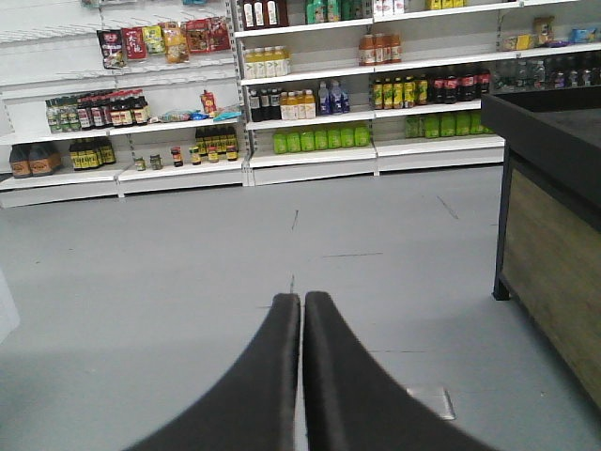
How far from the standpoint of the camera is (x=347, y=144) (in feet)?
11.108

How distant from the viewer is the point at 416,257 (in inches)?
82.51

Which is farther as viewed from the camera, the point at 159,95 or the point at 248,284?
the point at 159,95

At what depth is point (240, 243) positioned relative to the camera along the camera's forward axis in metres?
2.418

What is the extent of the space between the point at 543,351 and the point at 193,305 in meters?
1.272

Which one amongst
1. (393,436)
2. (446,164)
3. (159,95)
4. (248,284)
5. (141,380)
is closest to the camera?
(393,436)

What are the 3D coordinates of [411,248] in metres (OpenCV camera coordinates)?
(0.536, 0.174, 2.185)

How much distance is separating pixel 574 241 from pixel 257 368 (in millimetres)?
1294

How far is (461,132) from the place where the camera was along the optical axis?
11.020ft

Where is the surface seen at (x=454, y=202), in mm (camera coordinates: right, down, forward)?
(892, -53, 2654)

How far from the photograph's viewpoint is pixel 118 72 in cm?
343.2

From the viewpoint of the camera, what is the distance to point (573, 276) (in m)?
1.182

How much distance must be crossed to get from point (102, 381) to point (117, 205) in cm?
187.0

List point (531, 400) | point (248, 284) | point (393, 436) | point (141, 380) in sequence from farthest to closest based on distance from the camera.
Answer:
point (248, 284) > point (141, 380) > point (531, 400) > point (393, 436)

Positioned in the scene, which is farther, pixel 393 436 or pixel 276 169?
pixel 276 169

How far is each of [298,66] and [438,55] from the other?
998 millimetres

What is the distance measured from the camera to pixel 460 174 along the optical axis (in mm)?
3101

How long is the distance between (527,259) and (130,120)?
2744 millimetres

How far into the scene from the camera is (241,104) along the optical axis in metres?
3.451

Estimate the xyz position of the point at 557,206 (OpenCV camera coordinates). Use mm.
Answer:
(692, -15, 1245)

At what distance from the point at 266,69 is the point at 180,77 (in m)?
0.742

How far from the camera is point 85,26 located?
10.848 feet

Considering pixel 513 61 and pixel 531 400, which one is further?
pixel 513 61
